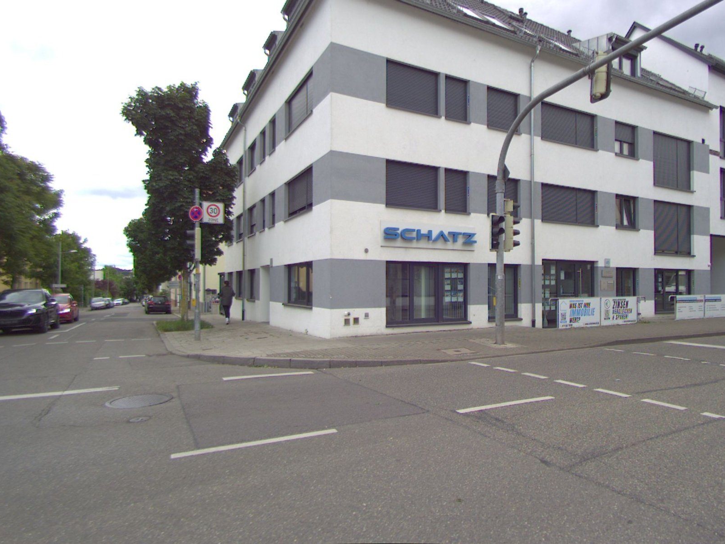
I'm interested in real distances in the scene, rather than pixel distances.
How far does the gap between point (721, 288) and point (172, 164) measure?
2685 cm

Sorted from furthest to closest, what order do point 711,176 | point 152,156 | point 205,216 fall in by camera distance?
point 711,176
point 152,156
point 205,216

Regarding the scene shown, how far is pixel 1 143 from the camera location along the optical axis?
25.8 metres

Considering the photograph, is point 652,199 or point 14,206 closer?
point 652,199

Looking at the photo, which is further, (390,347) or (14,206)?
(14,206)

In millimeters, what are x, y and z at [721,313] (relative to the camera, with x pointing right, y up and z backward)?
(14287, -1604, -16826)

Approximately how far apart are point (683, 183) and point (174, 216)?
2158cm

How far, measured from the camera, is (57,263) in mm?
53891

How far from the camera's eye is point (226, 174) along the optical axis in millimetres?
18935

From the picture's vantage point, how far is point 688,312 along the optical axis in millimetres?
16924

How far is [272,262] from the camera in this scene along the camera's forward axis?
16.7 metres

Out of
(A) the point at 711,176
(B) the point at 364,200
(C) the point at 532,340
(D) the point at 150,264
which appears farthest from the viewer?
(D) the point at 150,264

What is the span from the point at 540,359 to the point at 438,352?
1.98m

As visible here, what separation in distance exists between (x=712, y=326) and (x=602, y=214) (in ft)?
17.1

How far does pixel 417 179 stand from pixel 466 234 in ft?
7.29

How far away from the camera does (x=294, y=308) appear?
14.4m

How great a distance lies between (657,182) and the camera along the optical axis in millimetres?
18030

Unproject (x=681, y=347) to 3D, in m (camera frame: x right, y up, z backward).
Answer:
(7.21, -1.65, -9.62)

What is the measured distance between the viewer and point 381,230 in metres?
12.4

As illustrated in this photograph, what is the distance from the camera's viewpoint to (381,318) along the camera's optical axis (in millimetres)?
12444

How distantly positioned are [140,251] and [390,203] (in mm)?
43181

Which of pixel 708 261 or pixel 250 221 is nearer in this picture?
pixel 250 221

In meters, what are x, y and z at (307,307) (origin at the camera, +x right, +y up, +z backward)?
(-1.57, -0.98, -13.15)
